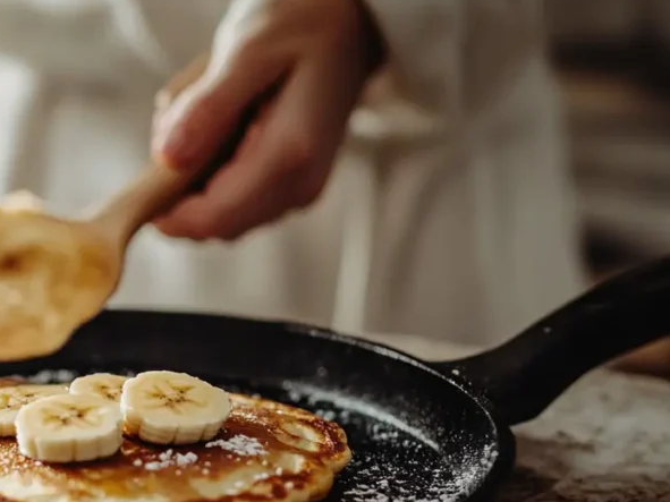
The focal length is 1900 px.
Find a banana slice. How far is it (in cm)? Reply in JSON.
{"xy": [69, 428], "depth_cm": 58.4}
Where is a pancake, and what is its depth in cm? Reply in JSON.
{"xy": [102, 488], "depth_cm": 56.8}
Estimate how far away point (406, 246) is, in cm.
87.4
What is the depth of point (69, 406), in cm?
59.3
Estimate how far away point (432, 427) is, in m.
0.631
